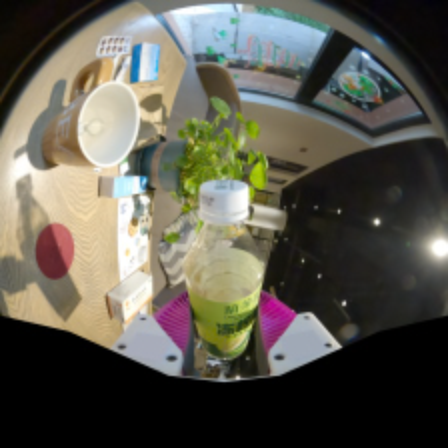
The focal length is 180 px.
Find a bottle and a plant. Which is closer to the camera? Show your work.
Bottle: pixel (225, 269), depth ≈ 9.2 cm
Plant: pixel (209, 155), depth ≈ 33.4 cm
Depths: 9.2 < 33.4
Closer: bottle
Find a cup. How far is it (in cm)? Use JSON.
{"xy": [101, 125], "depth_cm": 14.7}
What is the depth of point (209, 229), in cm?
9.3
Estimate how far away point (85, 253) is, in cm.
23.8
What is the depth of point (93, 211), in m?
0.250
